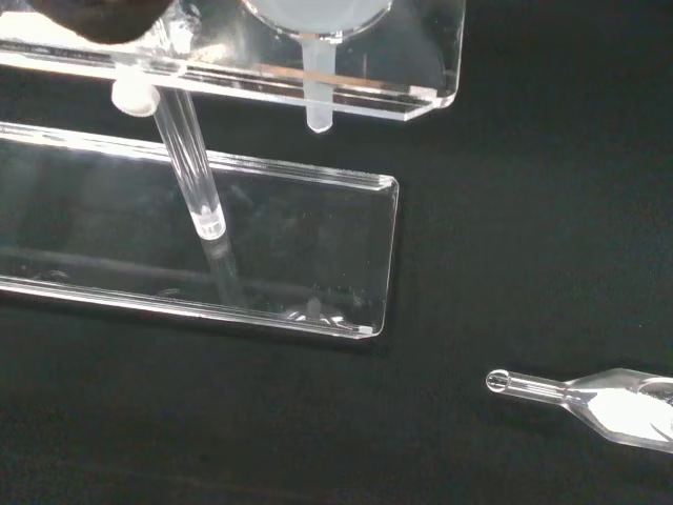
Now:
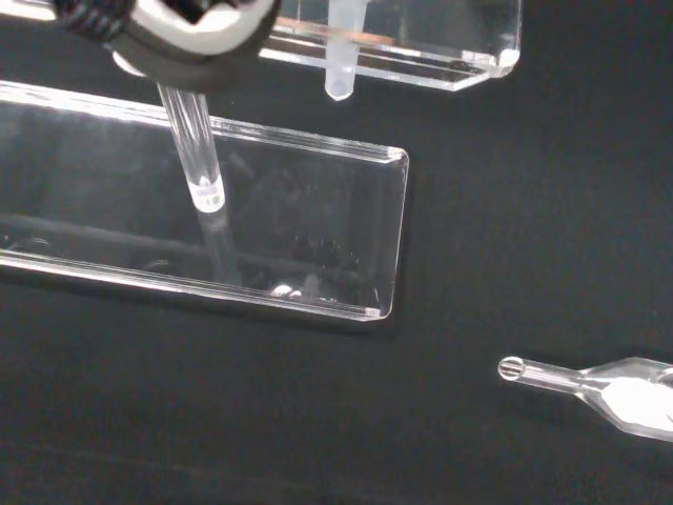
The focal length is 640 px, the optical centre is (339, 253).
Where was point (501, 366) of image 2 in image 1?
[488, 379]
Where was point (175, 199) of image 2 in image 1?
[180, 228]
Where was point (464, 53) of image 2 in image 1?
[411, 88]
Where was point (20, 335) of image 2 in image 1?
[37, 358]
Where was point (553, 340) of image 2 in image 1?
[540, 353]
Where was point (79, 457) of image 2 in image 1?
[91, 471]
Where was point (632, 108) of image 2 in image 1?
[612, 132]
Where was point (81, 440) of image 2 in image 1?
[93, 455]
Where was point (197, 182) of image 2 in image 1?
[198, 212]
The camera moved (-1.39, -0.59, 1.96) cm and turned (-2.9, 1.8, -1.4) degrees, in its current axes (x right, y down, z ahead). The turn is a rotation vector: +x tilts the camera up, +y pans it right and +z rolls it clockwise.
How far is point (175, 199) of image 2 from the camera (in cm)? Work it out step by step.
In image 1: (180, 228)
Lens distortion: small
Without the rotation = (180, 228) rotated by (2.9, -1.8, 1.4) degrees = (159, 191)
Shift in x = 159 - 175 = -16 px
Pixels from centre = 159 - 339 = -180 px
Depth = (focal length * move right - pixels from centre * move ahead) / shift = (640 * (-1.39) - (-180) * 1.96) / (-16) = (-889.6 - (-352.8)) / (-16) = -536.8 / (-16) = 33.5 cm
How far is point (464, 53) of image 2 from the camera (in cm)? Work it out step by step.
In image 1: (411, 88)
Lens distortion: small
Without the rotation = (411, 88) rotated by (2.9, -1.8, 1.4) degrees = (396, 55)
Shift in x = 396 - 464 = -68 px
Pixels from centre = 396 - 339 = 57 px
Depth = (focal length * move right - pixels from centre * move ahead) / shift = (640 * (-1.39) - 57 * 1.96) / (-68) = (-889.6 - 111.72) / (-68) = -1001.32 / (-68) = 14.7 cm
